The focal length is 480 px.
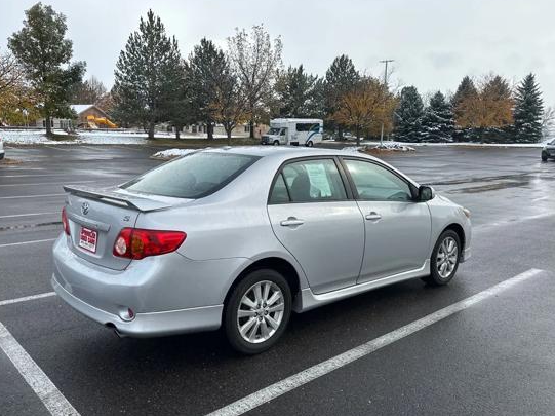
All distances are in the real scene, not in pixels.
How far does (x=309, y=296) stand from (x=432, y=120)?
6713cm

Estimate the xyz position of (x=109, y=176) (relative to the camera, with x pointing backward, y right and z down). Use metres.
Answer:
(-18.09, -6.41, -1.21)

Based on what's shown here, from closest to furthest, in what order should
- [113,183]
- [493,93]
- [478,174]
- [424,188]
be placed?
[424,188] < [113,183] < [478,174] < [493,93]

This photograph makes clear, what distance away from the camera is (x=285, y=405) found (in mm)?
2992

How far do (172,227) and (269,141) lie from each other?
147ft

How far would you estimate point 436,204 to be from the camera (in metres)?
5.10

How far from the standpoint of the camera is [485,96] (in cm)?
6190

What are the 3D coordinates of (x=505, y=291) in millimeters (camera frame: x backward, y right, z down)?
(-5378, 2558, 935)

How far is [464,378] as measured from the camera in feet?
11.2

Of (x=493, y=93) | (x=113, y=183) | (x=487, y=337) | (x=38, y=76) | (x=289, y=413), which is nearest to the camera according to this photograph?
(x=289, y=413)

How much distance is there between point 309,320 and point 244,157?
5.30 ft

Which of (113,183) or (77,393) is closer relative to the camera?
(77,393)

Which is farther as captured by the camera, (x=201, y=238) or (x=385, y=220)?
(x=385, y=220)

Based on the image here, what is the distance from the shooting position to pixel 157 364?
349cm

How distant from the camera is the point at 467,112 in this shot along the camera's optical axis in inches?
2445

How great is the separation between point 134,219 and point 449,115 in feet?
229

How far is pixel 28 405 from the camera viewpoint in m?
2.90

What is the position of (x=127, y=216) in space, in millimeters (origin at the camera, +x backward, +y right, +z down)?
(-3189, -1008, 56)

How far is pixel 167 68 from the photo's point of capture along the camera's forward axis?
154 ft

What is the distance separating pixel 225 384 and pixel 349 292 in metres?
1.47

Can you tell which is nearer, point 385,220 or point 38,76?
point 385,220

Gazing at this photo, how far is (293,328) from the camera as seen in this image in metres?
4.20

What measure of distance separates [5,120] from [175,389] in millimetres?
27555
